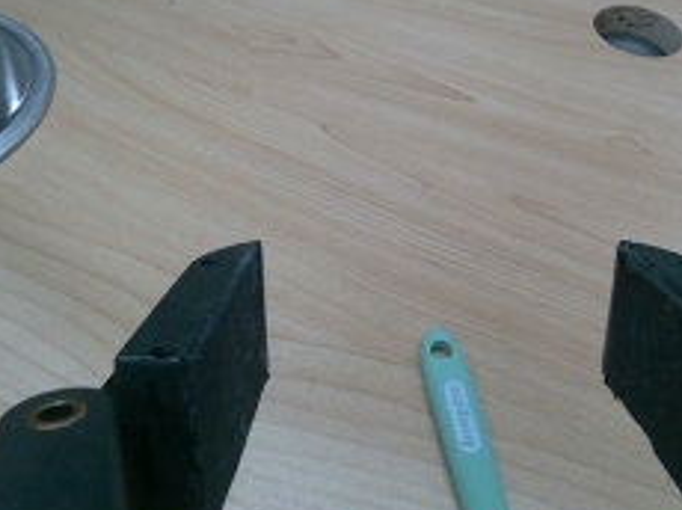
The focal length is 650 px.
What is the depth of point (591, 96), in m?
0.316
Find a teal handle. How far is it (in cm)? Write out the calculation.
Pixel: (449, 378)
Opposite edges: (449, 473), (498, 460)
Apparent size = sqrt((498 - 449)^2 + (473 - 460)^2) = 51 px
Actual size ≈ 1.5 cm
Depth = focal length * actual size / apparent size = 650 * 1.5 / 51 = 19.1 cm
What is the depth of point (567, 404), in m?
0.213
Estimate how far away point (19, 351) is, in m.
0.212
